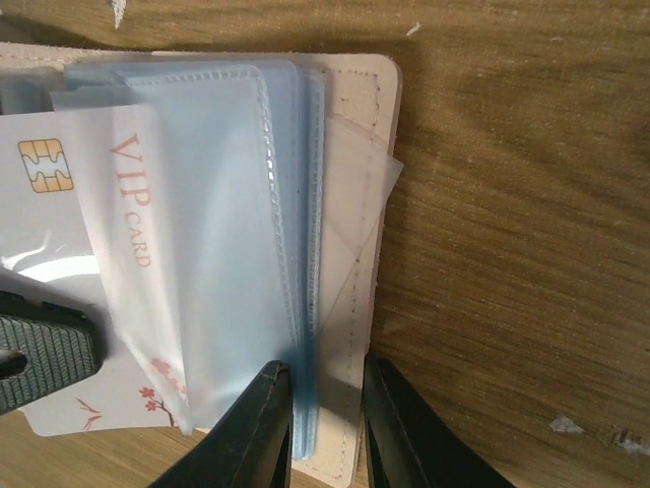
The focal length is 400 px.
<question>Do you know how far the fingertips are from the white VIP card? A rough figure will do.</question>
<answer>7 cm</answer>
<question>How much should the end effector move right or left, up or down, and forward or back to get to the beige card holder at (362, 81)? A rough figure will do.</question>
<answer>right: 1 cm / up: 7 cm / forward: 1 cm</answer>
